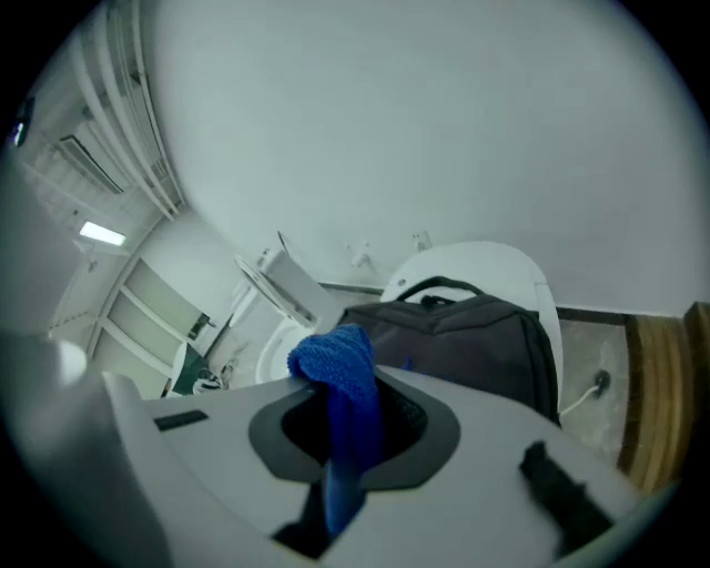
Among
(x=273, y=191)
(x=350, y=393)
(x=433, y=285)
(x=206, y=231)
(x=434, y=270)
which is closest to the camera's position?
(x=350, y=393)

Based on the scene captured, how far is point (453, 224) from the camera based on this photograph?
1.561ft

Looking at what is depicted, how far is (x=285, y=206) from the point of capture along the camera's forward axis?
2.924 feet

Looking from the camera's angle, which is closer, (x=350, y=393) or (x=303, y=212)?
(x=350, y=393)

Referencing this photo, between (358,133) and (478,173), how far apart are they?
0.342m

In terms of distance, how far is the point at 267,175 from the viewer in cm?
73.5

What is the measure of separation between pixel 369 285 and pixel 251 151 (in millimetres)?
1070

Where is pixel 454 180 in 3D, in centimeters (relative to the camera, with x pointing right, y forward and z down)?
(25.5, 36.4, -28.0)

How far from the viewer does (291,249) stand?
53.20 inches

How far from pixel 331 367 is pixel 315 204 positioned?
0.830 metres

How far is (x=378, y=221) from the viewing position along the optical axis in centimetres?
64.5

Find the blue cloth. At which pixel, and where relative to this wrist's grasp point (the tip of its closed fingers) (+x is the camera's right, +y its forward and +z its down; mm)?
(336, 364), offset (-4, -26, -12)

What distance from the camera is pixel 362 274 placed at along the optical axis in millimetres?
1085

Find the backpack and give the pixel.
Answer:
(477, 344)

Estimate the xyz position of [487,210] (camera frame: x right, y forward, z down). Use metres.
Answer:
(0.358, 0.371, -0.209)

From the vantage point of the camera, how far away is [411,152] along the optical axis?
0.365 metres

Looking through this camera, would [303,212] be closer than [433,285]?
No

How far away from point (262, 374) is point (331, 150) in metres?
1.078

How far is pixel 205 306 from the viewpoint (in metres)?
2.978
